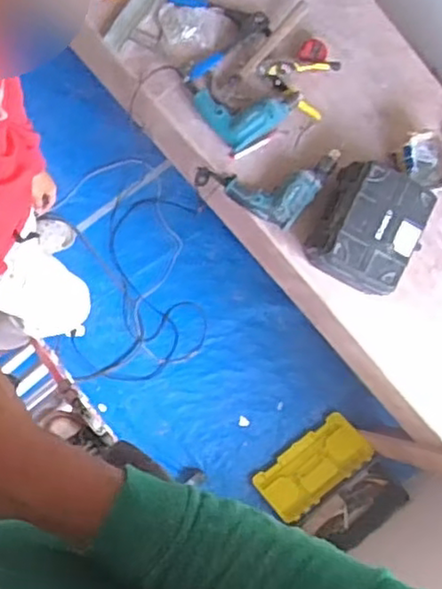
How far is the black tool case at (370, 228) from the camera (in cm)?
159.3
